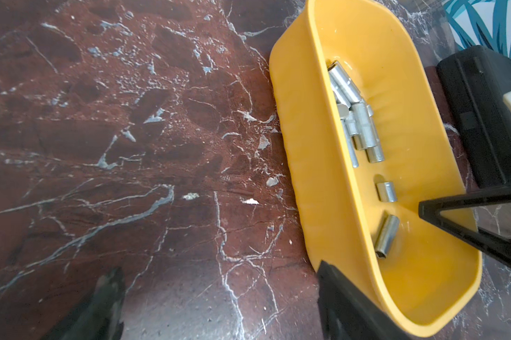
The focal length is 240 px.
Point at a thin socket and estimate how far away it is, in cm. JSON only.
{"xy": [338, 74], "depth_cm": 25.3}
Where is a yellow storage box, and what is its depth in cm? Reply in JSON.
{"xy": [422, 284], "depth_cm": 19.8}
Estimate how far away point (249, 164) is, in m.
0.19
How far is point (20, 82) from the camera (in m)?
0.13
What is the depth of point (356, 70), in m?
0.29
